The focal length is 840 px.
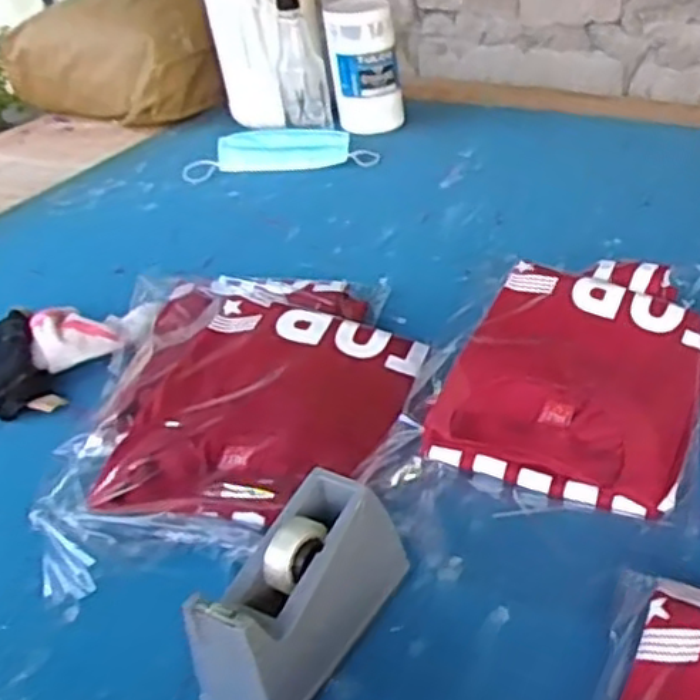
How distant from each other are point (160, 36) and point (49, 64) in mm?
202

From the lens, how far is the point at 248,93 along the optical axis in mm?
1323

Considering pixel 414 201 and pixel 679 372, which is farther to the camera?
pixel 414 201

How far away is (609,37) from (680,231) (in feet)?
2.158

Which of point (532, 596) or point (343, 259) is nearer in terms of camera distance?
point (532, 596)

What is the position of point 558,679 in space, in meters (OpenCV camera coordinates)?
(0.125, 0.197, 0.479)

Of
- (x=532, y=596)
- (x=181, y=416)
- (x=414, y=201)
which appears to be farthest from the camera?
(x=414, y=201)

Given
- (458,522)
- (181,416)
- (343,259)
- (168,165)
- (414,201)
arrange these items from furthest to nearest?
(168,165) > (414,201) > (343,259) > (181,416) > (458,522)

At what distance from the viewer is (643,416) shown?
61.2cm

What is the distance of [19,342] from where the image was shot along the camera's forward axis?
2.716 feet

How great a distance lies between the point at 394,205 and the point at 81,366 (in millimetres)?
419

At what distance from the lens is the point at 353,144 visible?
120.2cm

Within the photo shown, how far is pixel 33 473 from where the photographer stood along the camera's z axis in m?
0.687

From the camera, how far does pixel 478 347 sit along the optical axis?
0.676 meters

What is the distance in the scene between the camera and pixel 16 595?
0.599 metres

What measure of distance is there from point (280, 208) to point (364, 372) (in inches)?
16.58

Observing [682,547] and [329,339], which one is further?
[329,339]

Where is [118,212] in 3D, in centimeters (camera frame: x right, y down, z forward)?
(-27.3, -16.8, 112.9)

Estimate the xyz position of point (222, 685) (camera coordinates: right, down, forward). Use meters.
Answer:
(-0.064, 0.180, 0.465)

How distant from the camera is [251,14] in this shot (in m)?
1.255

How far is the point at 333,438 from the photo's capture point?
2.178 feet

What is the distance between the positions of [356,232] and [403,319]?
0.658 feet

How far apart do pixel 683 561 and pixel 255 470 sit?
12.39 inches
